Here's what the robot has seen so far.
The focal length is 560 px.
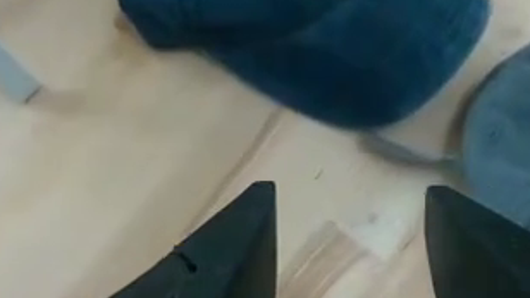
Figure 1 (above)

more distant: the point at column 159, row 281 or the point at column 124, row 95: The point at column 124, row 95
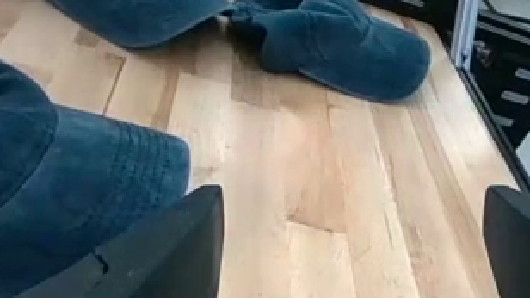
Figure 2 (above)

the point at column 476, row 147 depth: 535 millimeters
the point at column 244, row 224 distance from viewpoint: 364 millimeters
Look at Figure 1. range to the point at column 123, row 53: 350 millimeters
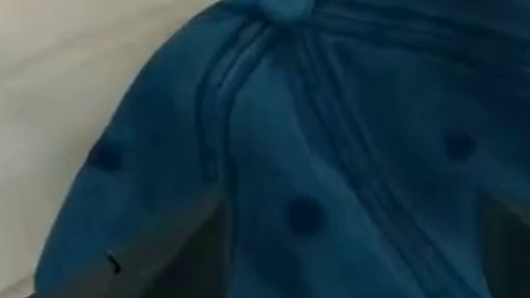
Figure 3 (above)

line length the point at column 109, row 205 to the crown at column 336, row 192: 68 millimeters
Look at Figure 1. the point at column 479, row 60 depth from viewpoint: 347 millimeters
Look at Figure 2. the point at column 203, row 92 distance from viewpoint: 460 millimeters
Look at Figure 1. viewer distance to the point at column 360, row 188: 328 millimeters
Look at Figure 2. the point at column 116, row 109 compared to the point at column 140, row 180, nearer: The point at column 140, row 180
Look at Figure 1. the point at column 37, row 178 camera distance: 331 millimeters
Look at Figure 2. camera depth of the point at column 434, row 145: 512 millimeters
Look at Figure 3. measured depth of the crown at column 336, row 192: 168 millimeters
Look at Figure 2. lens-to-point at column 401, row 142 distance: 499 millimeters
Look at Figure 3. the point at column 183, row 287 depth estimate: 79 millimeters
